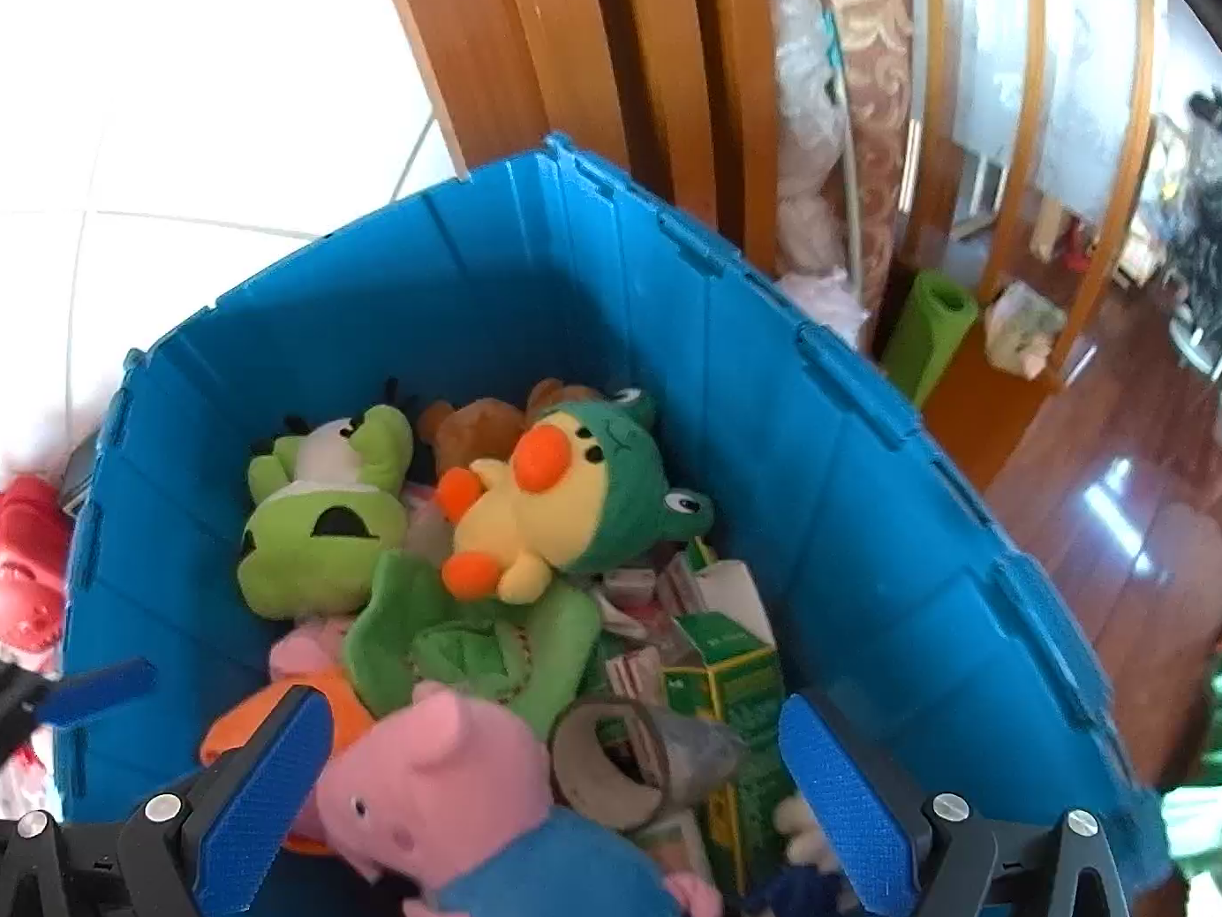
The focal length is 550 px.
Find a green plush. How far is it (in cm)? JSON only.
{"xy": [516, 655], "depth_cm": 36.1}
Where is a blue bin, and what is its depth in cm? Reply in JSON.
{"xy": [521, 273], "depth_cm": 42.3}
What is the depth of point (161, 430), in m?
0.322
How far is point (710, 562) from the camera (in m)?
0.304
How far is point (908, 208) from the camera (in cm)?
78.2
